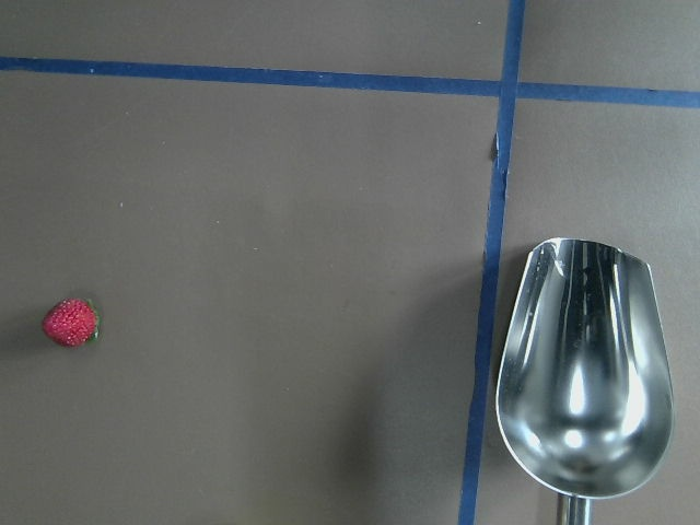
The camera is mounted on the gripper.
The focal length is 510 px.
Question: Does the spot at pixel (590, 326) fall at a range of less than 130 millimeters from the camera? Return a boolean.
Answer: false

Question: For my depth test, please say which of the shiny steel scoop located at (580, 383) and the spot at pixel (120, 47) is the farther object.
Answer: the spot at pixel (120, 47)

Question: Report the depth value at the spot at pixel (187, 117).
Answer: approximately 351 millimeters

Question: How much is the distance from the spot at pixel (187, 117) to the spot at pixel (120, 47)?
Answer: approximately 71 millimeters

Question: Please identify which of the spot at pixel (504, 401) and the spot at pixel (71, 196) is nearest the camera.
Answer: the spot at pixel (504, 401)

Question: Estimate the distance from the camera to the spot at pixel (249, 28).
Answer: approximately 345 millimeters

